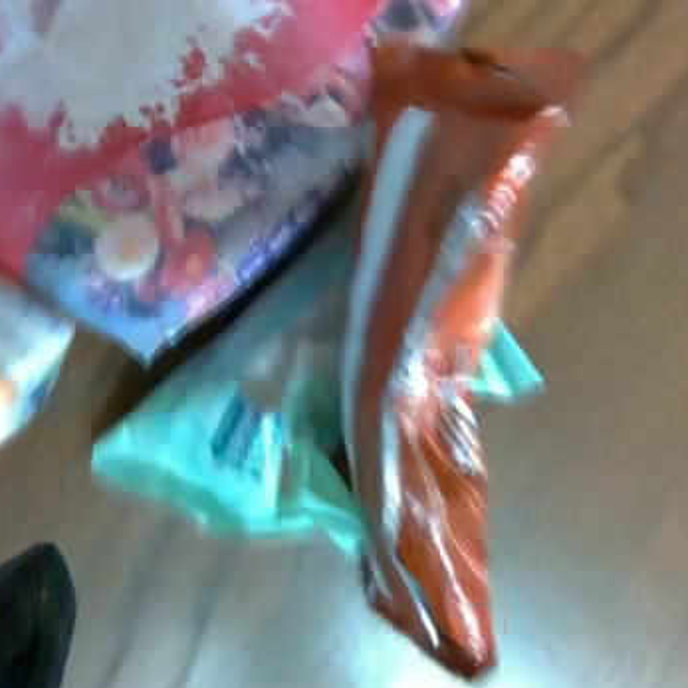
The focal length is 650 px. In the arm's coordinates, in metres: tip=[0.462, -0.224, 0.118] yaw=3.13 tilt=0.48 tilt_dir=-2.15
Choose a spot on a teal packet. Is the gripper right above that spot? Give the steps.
Teal packet: pixel (238, 447)
Spot straight below the gripper: (294, 482)
Offset right in the image ≈ -0.014 m
Offset up in the image ≈ 0.010 m
Image right, in the arm's axes = (cos(yaw), sin(yaw)) = (cos(3.13), sin(3.13)) = (-1.000, 0.012)
Image up, in the arm's axes = (-sin(yaw), cos(yaw)) = (-0.012, -1.000)
Move = offset right * image right + offset up * image up = -0.014 * (-1.000, 0.012) + 0.010 * (-0.012, -1.000) = (0.014, -0.010) m
Target = tip + move = (0.462, -0.224) + (0.014, -0.010) = (0.476, -0.234) m
Distance to move = sqrt(0.014^2 + (-0.010)^2) = 0.017 m
Lined up (within 0.02 m)? 0.017 < 0.02, so yes
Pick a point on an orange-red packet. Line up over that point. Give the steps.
Orange-red packet: pixel (425, 397)
Spot straight below the gripper: (294, 482)
Offset right in the image ≈ 0.028 m
Offset up in the image ≈ 0.023 m
Image right, in the arm's axes = (cos(yaw), sin(yaw)) = (cos(3.13), sin(3.13)) = (-1.000, 0.012)
Image up, in the arm's axes = (-sin(yaw), cos(yaw)) = (-0.012, -1.000)
Move = offset right * image right + offset up * image up = 0.028 * (-1.000, 0.012) + 0.023 * (-0.012, -1.000) = (-0.028, -0.023) m
Target = tip + move = (0.462, -0.224) + (-0.028, -0.023) = (0.434, -0.247) m
Distance to move = sqrt((-0.028)^2 + (-0.023)^2) = 0.036 m
Lined up before the move (within 0.02 m)? 0.036 >= 0.02, so no
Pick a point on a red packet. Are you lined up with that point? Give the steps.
Red packet: pixel (119, 119)
Spot straight below the gripper: (294, 482)
Offset right in the image ≈ -0.040 m
Offset up in the image ≈ 0.084 m
Image right, in the arm's axes = (cos(yaw), sin(yaw)) = (cos(3.13), sin(3.13)) = (-1.000, 0.012)
Image up, in the arm's axes = (-sin(yaw), cos(yaw)) = (-0.012, -1.000)
Move = offset right * image right + offset up * image up = -0.040 * (-1.000, 0.012) + 0.084 * (-0.012, -1.000) = (0.039, -0.084) m
Target = tip + move = (0.462, -0.224) + (0.039, -0.084) = (0.501, -0.308) m
Distance to move = sqrt(0.039^2 + (-0.084)^2) = 0.093 m
Lined up (within 0.02 m)? 0.093 >= 0.02, so no
